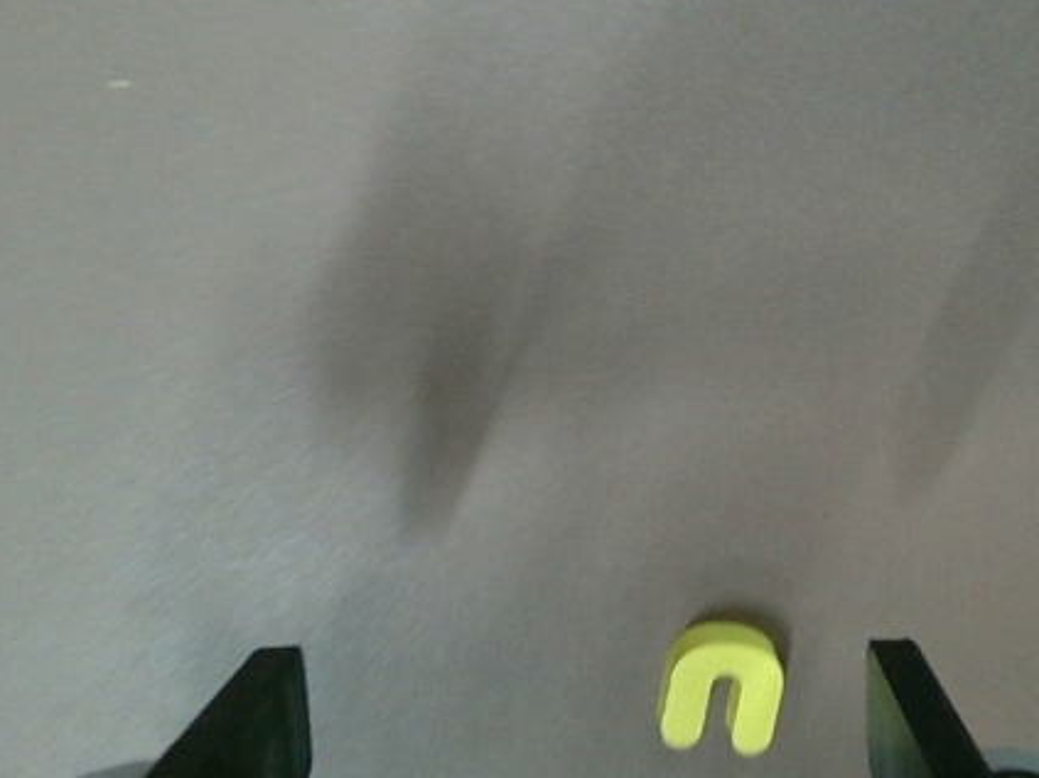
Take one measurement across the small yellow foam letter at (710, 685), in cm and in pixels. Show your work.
True size ~ 2.4 cm
Endpoints: (663, 680), (783, 693)
Apparent size = sqrt((783 - 663)**2 + (693 - 680)**2) = 121 px
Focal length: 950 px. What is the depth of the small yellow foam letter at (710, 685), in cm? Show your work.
Depth = focal length * true size / apparent size = 950 * 2.4 / 121 = 18.8 cm
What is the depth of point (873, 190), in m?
0.175
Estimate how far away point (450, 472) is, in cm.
18.0
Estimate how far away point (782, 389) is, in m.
0.181
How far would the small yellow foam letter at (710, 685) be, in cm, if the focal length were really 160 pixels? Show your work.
Depth = focal length * true size / apparent size = 160 * 2.4 / 121 = 3.2 cm
